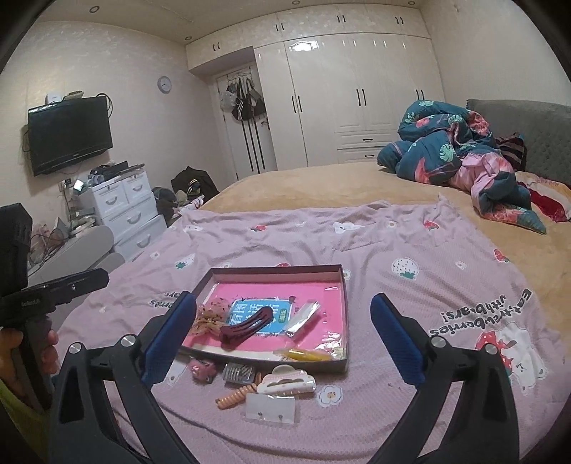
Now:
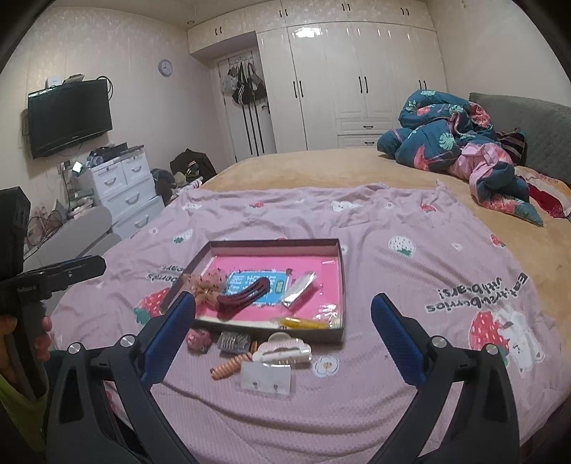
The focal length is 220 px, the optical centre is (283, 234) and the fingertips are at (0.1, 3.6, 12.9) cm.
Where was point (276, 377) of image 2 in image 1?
[281, 407]
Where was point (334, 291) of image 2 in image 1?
[337, 319]
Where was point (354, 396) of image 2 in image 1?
[358, 424]
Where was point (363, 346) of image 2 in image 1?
[367, 375]
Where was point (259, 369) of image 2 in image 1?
[264, 400]
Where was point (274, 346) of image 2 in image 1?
[278, 378]
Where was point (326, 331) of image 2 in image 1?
[329, 362]
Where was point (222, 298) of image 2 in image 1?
[226, 329]
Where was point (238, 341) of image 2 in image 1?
[243, 372]
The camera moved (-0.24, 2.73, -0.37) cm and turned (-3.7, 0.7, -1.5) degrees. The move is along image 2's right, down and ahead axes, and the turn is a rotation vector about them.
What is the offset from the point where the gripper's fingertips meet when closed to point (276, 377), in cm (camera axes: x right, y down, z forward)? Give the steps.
In image 1: (281, 407)
Lens distortion: too large to triangulate
Estimated depth: about 22.6 cm
Right of the camera: about -0.8 cm
Down from the camera: about 17.3 cm
From the fingertips = (right, down, depth) - fingertips = (-0.8, 17.3, 22.6) - (0.1, 3.6, 12.9) = (-0.9, 13.7, 9.7) cm
If I closed now, would that point be between the fingertips? no
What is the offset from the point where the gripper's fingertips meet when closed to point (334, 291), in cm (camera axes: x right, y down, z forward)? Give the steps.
In image 1: (337, 319)
Lens distortion: too large to triangulate
Estimated depth: about 36.4 cm
Right of the camera: about 8.9 cm
Down from the camera: about 9.8 cm
From the fingertips = (right, down, depth) - fingertips = (8.9, 9.8, 36.4) - (0.1, 3.6, 12.9) = (8.8, 6.2, 23.5) cm
If I closed now, would that point be between the fingertips? no
